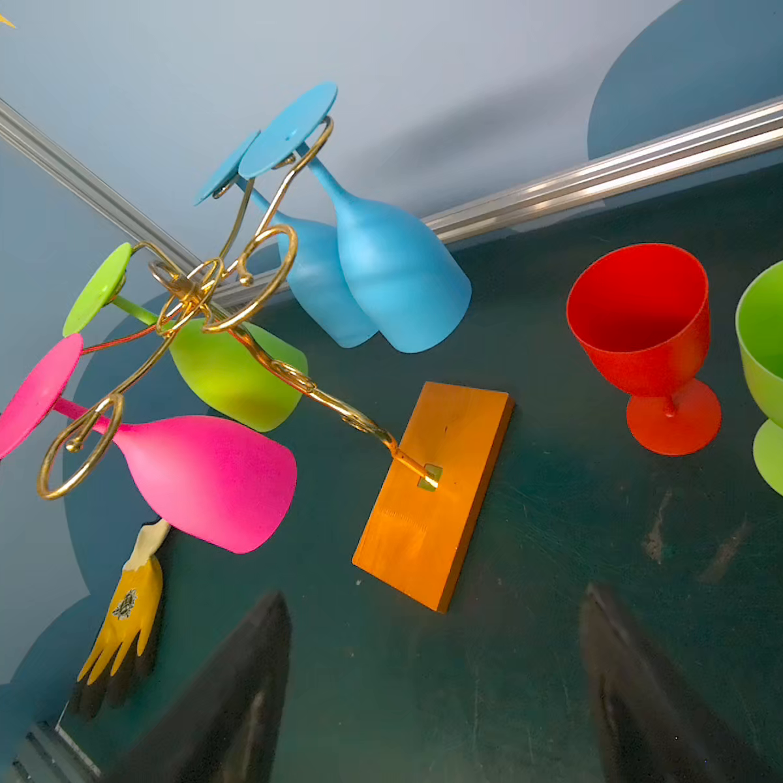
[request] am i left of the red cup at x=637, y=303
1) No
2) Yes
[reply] 2
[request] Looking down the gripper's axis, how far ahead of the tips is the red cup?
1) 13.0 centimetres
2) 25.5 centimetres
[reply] 2
